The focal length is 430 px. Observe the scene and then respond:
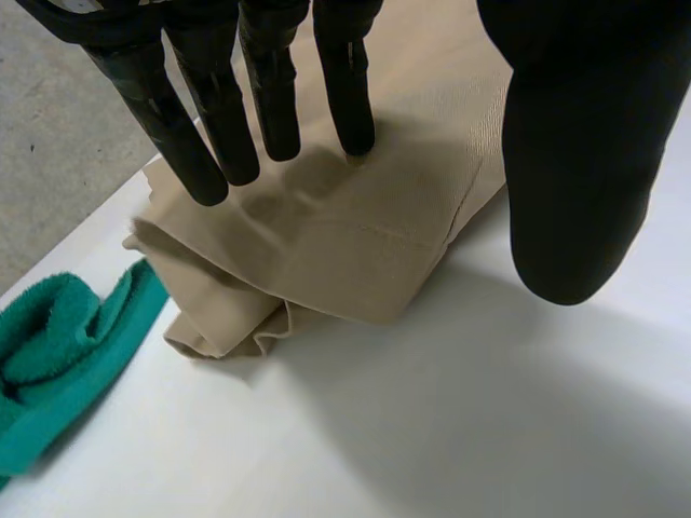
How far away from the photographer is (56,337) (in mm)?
244

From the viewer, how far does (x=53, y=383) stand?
0.221 metres

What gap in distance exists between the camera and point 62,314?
10.11 inches

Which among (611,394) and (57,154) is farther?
(57,154)

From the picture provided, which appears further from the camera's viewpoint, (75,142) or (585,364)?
(75,142)

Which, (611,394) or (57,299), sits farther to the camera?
(57,299)

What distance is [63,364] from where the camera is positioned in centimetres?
22.7

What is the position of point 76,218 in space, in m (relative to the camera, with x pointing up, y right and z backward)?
(0.060, -0.370, -0.575)

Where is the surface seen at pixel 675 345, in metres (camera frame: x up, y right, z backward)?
(-0.022, 0.085, -0.109)

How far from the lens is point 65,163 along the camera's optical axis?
54.7cm

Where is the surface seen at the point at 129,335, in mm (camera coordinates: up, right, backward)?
(-39, -116, -225)

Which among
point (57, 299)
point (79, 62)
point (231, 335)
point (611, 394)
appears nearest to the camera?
point (611, 394)

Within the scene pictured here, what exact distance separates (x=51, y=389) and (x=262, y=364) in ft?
0.429

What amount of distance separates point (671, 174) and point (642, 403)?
0.270 feet

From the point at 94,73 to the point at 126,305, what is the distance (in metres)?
0.447

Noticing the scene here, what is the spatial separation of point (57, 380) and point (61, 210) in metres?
0.431

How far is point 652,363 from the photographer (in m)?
0.109

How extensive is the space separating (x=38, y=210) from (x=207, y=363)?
51.0 centimetres

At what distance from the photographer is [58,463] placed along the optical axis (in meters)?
0.185

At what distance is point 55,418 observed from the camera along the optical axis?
0.633 ft

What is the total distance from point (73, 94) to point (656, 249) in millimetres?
633

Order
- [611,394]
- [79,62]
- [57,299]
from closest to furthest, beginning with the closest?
[611,394] < [57,299] < [79,62]

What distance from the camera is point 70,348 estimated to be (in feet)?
0.761
